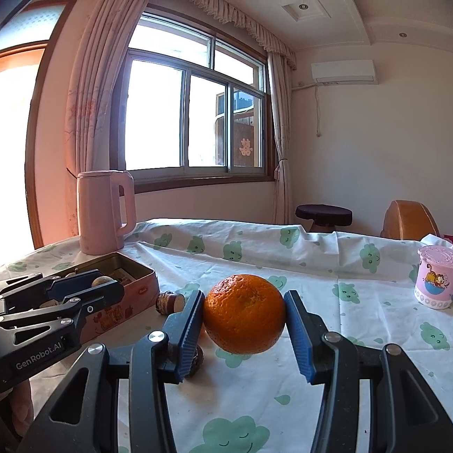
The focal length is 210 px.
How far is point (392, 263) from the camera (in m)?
0.34
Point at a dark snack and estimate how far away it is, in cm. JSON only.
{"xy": [200, 356], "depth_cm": 18.4}
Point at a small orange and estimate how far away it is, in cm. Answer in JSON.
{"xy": [244, 307], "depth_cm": 9.9}
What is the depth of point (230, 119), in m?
1.78
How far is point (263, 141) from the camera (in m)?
2.22
